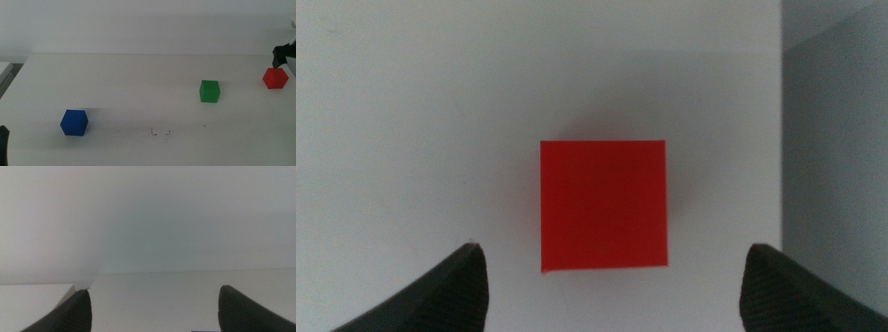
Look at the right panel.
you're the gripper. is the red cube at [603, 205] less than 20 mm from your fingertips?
no

